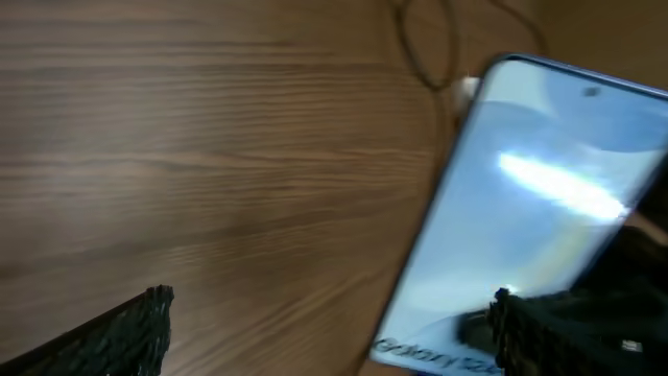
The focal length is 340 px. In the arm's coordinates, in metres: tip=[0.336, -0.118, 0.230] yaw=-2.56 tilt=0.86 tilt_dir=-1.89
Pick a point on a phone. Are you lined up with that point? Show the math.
Phone: pixel (520, 229)
Going straight down, the gripper lands at: (133, 235)
Gap right in the image ≈ 0.091 m
Gap up in the image ≈ 0.019 m
Image right, in the arm's axes = (cos(yaw), sin(yaw)) = (cos(-2.56), sin(-2.56)) = (-0.836, -0.549)
Image up, in the arm's axes = (-sin(yaw), cos(yaw)) = (0.549, -0.836)
Move = gap right · image right + gap up · image up = 0.091 · (-0.836, -0.549) + 0.019 · (0.549, -0.836) = (-0.066, -0.066) m
Goal = tip + move = (0.336, -0.118) + (-0.066, -0.066) = (0.270, -0.184) m
Length of the move = √((-0.066)² + (-0.066)²) = 0.093 m
Lined up (within 0.02 m)? 0.093 ≥ 0.02, so no
